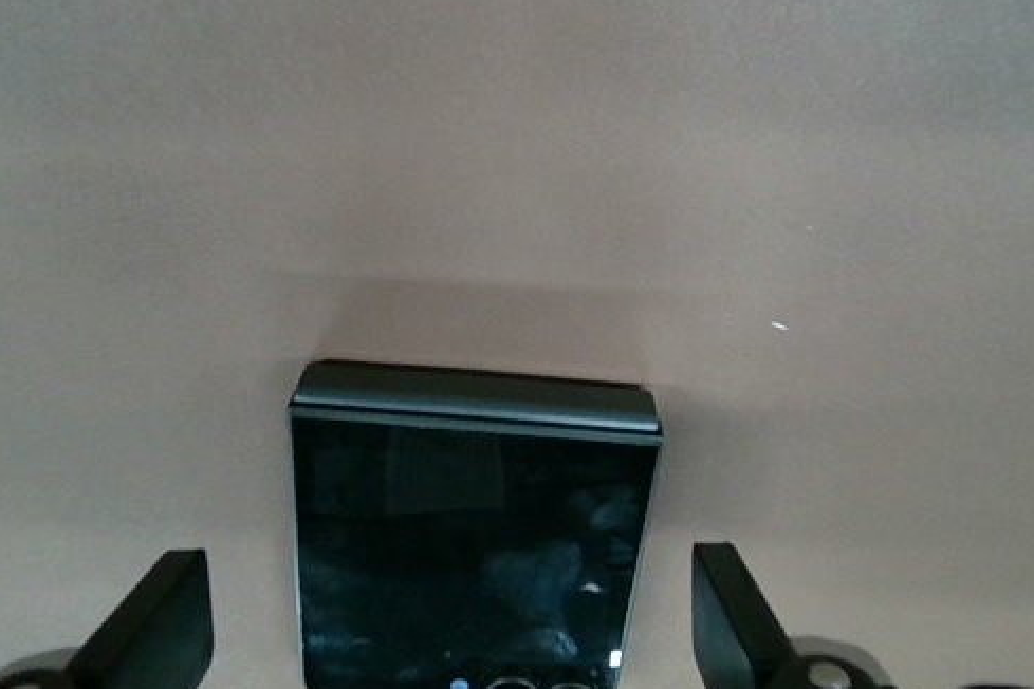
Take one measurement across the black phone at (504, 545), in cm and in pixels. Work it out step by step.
True size ≈ 7.0 cm
Edge pixels: (297, 528), (638, 556)
Size in the image = √((638 − 297)² + (556 − 528)²) = 342 px
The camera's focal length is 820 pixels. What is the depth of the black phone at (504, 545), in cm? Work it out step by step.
Depth = focal length × true size ÷ size in the image = 820 × 7.0 ÷ 342 = 16.8 cm
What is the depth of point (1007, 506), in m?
0.18
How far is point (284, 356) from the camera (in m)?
0.17
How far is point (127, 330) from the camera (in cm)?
16.7
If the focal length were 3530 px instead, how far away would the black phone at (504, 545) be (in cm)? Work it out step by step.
Depth = focal length × true size ÷ size in the image = 3530 × 7.0 ÷ 342 = 72.3 cm
